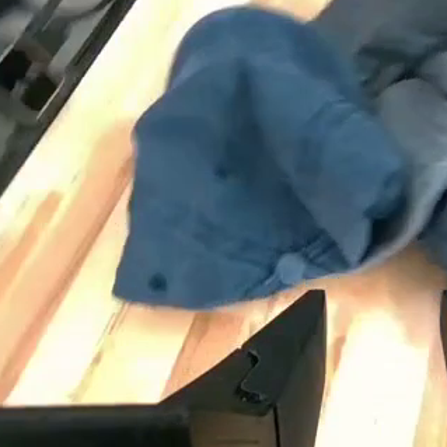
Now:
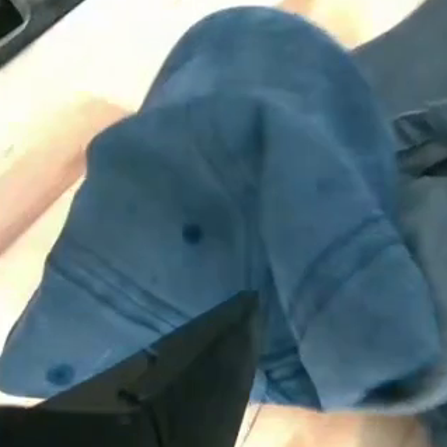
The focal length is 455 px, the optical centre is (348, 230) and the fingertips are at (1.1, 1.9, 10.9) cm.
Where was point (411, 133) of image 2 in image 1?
[371, 64]
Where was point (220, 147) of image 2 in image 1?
[223, 101]
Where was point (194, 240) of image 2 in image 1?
[223, 176]
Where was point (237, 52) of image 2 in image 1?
[218, 43]
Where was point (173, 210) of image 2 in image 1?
[201, 159]
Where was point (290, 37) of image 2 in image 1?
[255, 22]
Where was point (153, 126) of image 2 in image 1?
[172, 102]
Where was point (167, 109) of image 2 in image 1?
[179, 86]
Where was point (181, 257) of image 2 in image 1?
[218, 190]
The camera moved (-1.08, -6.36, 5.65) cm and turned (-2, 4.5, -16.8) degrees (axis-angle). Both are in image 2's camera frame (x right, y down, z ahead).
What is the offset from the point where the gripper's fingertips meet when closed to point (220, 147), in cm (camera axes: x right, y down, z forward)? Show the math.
Same point in image 1: (223, 101)
Lens distortion: small
Without the rotation = (223, 101) rotated by (2, -4.5, 16.8) degrees = (229, 44)
Shift in y = 44 - 147 = -103 px
Pixels from centre = 44 - 230 = -186 px
Depth = (focal length * move down - pixels from centre * move ahead) / shift = (455 * (-6.36) - (-186) * 5.65) / (-103) = (-2893.8 - (-1050.9)) / (-103) = -1842.9 / (-103) = 17.9 cm
Right of the camera = (x - centre x) * depth / focal length = (220 - 348) * 17.9 / 455 = -5.0 cm
Down from the camera = (y - centre y) * depth / focal length = (147 - 230) * 17.9 / 455 = -3.3 cm
From the fingertips = (right, down, depth) - fingertips = (-5.0, -3.3, 17.9) - (1.1, 1.9, 10.9) = (-6.1, -5.2, 7.0) cm
Between the fingers? no
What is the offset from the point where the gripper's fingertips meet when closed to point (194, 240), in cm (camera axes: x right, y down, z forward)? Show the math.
Same point in image 1: (223, 176)
Lens distortion: small
Without the rotation = (223, 176) rotated by (2, -4.5, 16.8) degrees = (207, 118)
Shift in y = 118 - 240 = -122 px
Pixels from centre = 118 - 230 = -112 px
Depth = (focal length * move down - pixels from centre * move ahead) / shift = (455 * (-6.36) - (-112) * 5.65) / (-122) = (-2893.8 - (-632.8)) / (-122) = -2261 / (-122) = 18.5 cm
Right of the camera = (x - centre x) * depth / focal length = (194 - 348) * 18.5 / 455 = -6.3 cm
Down from the camera = (y - centre y) * depth / focal length = (240 - 230) * 18.5 / 455 = 0.4 cm
From the fingertips = (right, down, depth) - fingertips = (-6.3, 0.4, 18.5) - (1.1, 1.9, 10.9) = (-7.4, -1.5, 7.6) cm
Between the fingers? no
